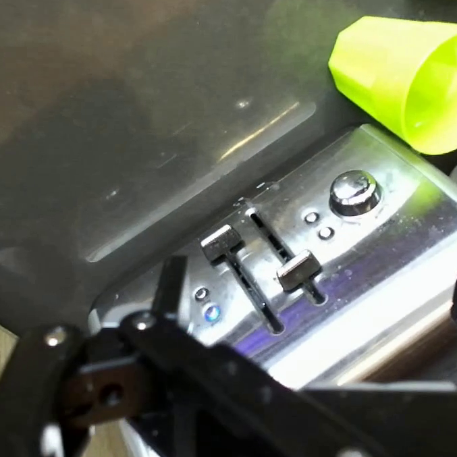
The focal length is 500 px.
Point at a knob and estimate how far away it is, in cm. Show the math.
Pixel: (354, 192)
Opposite edges: (330, 193), (381, 193)
Apparent size = 381 - 330 = 51 px
Physical size: about 3.5 cm
Distance = focal length * physical size / apparent size = 500 * 3.5 / 51 = 34.3 cm
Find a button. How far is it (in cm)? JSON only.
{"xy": [212, 312], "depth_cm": 35.1}
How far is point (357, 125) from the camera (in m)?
0.408
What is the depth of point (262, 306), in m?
0.338
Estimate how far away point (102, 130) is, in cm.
38.0
